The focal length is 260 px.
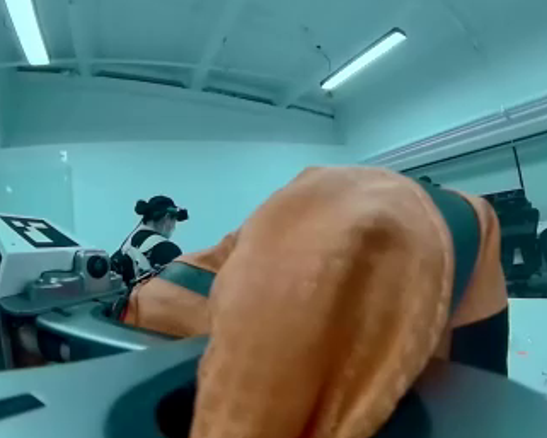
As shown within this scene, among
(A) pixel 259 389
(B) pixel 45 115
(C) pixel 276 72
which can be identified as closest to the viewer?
(A) pixel 259 389

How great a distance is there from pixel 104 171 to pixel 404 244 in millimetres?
3114

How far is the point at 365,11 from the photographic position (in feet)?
7.188

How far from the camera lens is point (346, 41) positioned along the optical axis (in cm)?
268.6

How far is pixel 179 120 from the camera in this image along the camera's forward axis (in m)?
3.011

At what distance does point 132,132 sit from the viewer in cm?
270.2

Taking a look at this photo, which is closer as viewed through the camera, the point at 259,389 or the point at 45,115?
the point at 259,389

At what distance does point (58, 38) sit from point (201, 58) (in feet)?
5.511

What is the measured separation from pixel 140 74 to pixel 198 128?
3.581 feet

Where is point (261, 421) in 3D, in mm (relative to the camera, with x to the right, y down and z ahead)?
(-3, 59, 65)

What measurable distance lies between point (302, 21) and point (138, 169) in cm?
247.0

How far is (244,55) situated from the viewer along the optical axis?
2836mm

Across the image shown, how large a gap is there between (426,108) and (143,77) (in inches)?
151.50

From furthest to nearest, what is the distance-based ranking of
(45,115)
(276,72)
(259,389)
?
(276,72)
(45,115)
(259,389)

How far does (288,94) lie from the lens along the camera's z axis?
365.0 centimetres

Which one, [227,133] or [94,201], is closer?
[94,201]

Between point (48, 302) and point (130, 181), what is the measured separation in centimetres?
290.8

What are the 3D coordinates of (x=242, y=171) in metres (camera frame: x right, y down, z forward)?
(-0.399, -0.617, 3.288)

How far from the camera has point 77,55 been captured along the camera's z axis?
204.1 cm

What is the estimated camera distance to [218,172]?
123.02 inches

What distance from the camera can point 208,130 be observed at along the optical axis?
3170 mm

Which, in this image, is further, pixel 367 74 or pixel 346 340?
pixel 367 74

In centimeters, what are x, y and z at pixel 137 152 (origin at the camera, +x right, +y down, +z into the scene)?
(-157.2, -74.5, 269.6)
